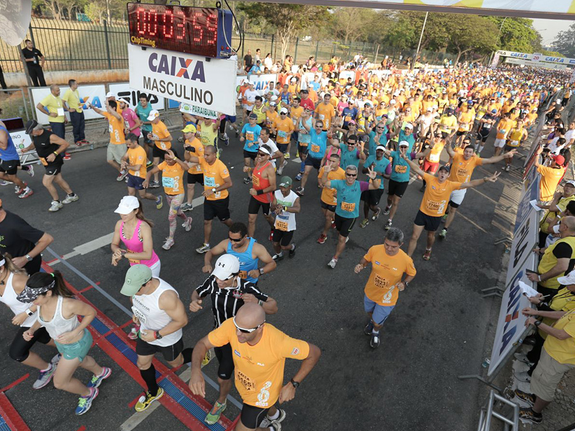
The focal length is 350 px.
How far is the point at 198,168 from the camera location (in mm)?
7637

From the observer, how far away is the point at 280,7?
24563mm

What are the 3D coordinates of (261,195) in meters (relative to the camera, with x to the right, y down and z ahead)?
(-0.52, -0.39, 6.82)

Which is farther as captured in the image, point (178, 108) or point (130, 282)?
point (178, 108)

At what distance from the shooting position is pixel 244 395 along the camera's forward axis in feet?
10.8

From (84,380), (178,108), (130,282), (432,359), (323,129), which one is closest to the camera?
(130,282)

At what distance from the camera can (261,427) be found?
3672mm

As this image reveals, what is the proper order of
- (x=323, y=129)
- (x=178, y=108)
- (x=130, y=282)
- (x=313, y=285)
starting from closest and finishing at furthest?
(x=130, y=282)
(x=313, y=285)
(x=323, y=129)
(x=178, y=108)

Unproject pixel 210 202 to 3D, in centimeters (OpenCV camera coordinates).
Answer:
(-145, -25, 663)

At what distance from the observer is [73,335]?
11.7 ft

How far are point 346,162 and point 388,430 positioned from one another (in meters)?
5.63

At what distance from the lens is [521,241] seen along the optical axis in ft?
21.7

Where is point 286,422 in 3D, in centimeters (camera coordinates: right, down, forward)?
(-1, 243, 421)

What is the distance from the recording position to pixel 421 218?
23.4 feet

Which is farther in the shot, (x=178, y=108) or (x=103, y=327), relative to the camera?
(x=178, y=108)

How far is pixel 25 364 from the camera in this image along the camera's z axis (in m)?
4.25

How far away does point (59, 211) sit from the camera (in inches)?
306

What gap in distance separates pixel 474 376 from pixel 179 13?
20.7ft

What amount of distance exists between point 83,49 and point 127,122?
12.9 m

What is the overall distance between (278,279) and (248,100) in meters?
9.23

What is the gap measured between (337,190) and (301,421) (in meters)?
3.90

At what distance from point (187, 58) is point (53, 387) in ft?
14.8

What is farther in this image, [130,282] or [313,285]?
[313,285]
